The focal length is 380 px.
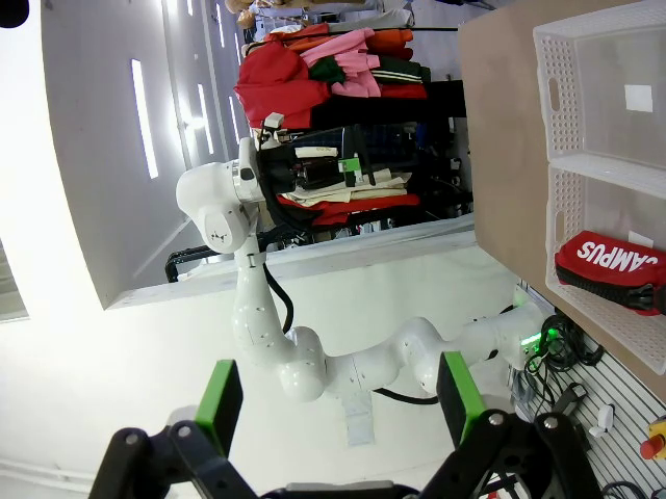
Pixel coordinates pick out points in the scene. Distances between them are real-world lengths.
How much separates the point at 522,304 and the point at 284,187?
0.771 meters

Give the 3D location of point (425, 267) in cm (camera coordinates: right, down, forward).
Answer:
(49.3, 7.0, 202.8)

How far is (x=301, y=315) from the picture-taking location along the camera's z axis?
2023 millimetres

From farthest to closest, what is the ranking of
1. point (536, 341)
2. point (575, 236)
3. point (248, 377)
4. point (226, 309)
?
point (248, 377)
point (226, 309)
point (536, 341)
point (575, 236)

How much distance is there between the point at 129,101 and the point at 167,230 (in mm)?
1179

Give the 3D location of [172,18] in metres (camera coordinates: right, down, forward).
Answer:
(-1.941, -2.827, 3.595)

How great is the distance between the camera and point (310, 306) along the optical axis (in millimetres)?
2013

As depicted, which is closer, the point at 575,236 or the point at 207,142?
the point at 575,236

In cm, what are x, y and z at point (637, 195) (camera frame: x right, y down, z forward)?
(42.2, -8.2, 40.2)

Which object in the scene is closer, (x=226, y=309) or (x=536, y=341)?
(x=536, y=341)

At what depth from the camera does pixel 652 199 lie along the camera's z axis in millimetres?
372

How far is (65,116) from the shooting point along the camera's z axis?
1.647 metres

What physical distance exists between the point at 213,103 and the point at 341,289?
14.323ft

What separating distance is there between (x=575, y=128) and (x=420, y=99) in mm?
1427

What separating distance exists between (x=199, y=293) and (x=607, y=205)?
1856mm

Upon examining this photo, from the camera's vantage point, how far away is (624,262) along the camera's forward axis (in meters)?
0.411

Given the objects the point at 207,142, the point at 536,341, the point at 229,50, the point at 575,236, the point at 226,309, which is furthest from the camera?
the point at 229,50

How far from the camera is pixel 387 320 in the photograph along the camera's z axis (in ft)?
6.900

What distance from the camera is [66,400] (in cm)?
207.2

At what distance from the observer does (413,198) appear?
6.673 feet

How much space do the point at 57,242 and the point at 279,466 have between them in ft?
6.792

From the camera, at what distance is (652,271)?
346 millimetres
